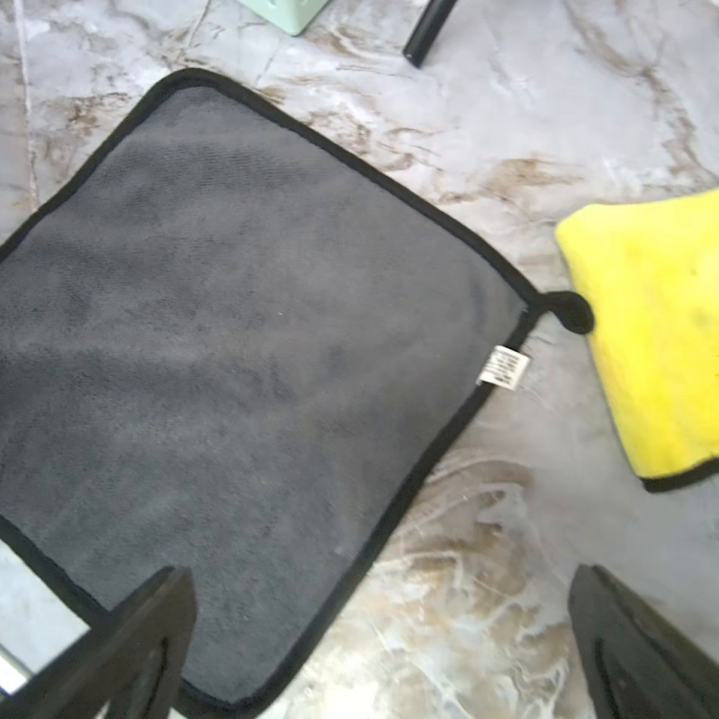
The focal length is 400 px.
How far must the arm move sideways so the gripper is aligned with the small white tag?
70 mm right
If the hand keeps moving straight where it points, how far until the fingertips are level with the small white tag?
152 mm
